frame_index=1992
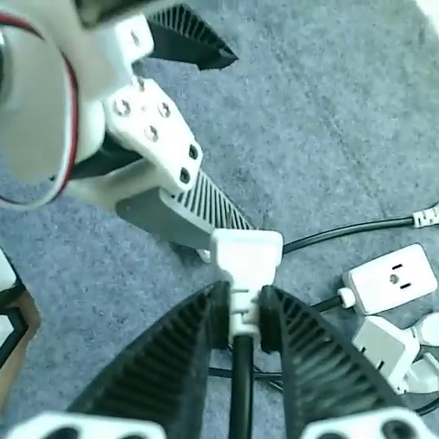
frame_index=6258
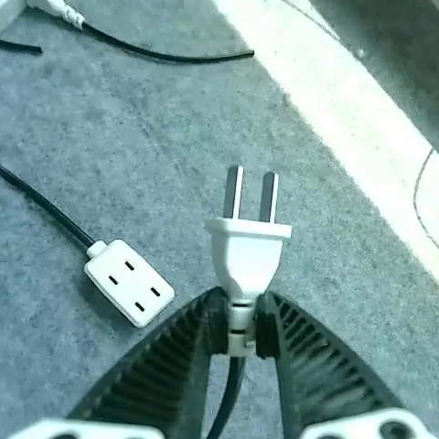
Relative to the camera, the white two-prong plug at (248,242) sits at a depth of thirteen centimetres.
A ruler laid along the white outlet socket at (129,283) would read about six centimetres.
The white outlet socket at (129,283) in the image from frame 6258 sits twenty-four centimetres from the camera.
